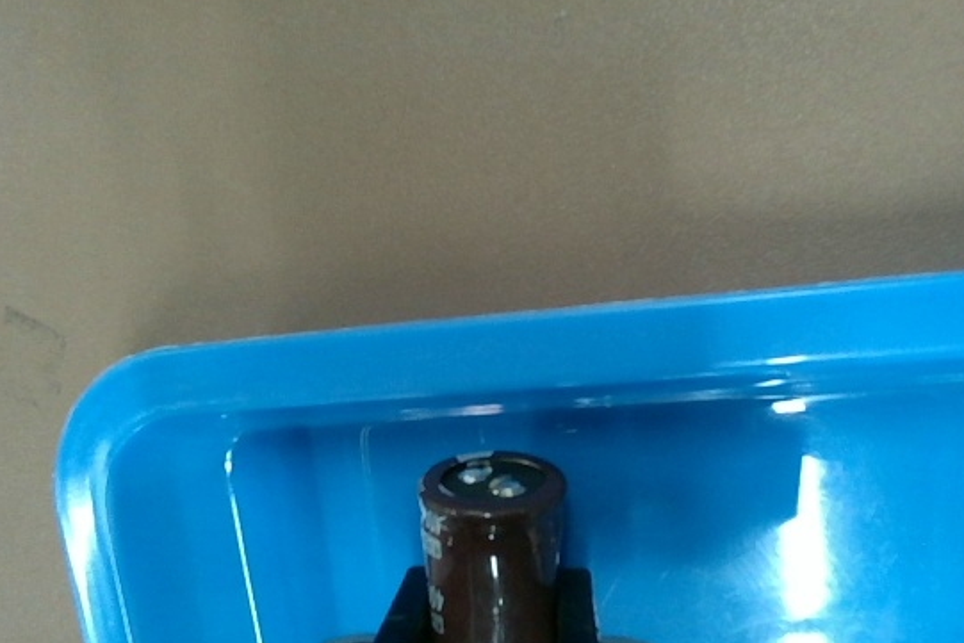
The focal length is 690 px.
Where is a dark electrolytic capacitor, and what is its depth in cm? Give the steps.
Location: (489, 506)
Edges: (432, 611), (555, 611)
Size in pixels = 555 - 432 = 123 px
True size: about 2.5 cm
Distance = focal length * true size / size in pixels = 690 * 2.5 / 123 = 14.0 cm
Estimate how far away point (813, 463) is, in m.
0.147
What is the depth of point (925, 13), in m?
0.132
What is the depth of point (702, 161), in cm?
14.4
